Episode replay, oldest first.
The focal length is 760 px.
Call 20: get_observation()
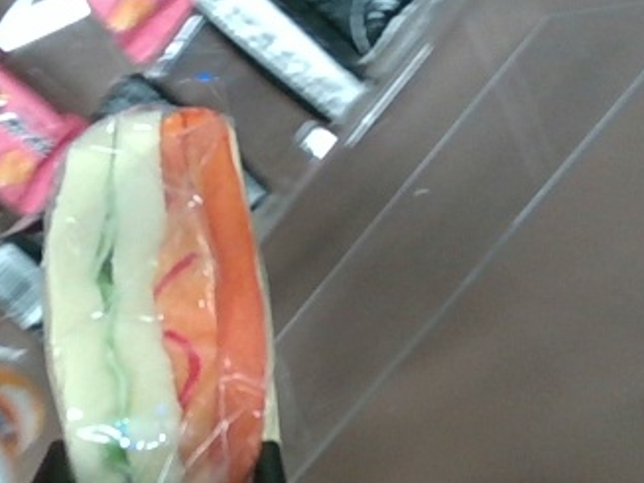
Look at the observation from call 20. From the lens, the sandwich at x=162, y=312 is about 153 millimetres away.
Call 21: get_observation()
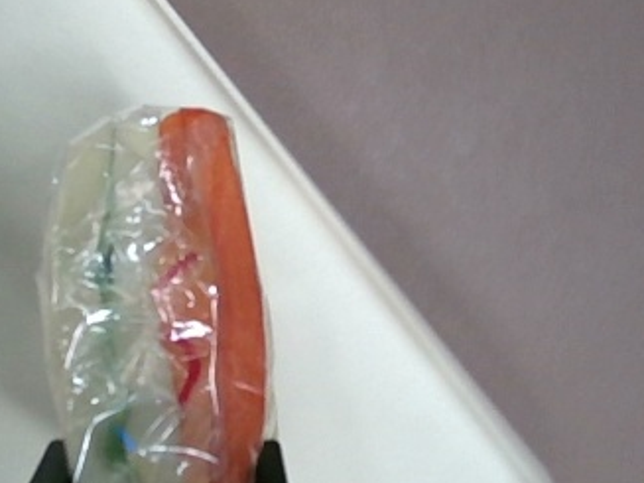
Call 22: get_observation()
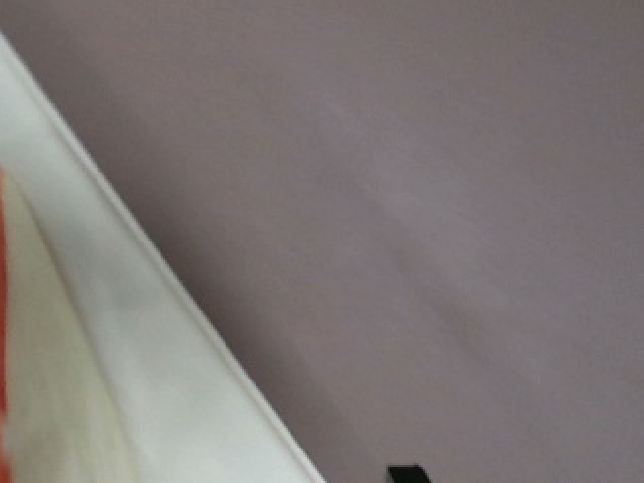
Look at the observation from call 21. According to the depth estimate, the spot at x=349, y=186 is 308 millimetres from the camera.
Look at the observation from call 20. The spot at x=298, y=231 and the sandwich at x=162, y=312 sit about 304 millimetres from each other.
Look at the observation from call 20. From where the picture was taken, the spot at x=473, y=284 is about 476 millimetres away.
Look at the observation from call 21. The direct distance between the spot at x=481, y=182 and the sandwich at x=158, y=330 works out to 193 millimetres.
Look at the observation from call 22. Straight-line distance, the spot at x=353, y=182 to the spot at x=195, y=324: 83 millimetres.
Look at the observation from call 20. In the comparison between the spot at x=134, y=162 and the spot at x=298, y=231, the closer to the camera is the spot at x=134, y=162.
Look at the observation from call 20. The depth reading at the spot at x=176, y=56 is 350 millimetres.
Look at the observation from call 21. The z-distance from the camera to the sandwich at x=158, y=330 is 153 millimetres.
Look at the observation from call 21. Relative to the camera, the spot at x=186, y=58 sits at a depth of 291 millimetres.
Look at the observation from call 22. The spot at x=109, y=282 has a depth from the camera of 290 millimetres.
